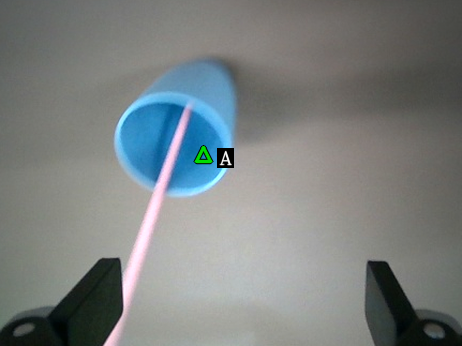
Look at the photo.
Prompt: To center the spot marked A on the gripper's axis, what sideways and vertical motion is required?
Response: left: 1.8 inches, then up: 0.5 inches

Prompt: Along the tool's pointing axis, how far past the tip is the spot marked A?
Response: 6.6 inches

